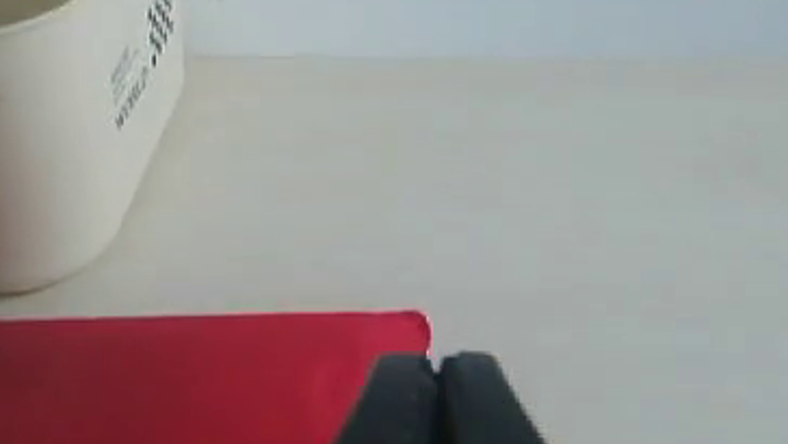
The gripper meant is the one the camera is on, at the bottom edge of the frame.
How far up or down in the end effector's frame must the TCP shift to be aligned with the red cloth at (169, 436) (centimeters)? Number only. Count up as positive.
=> -18.9
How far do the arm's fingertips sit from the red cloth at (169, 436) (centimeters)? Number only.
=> 33.8
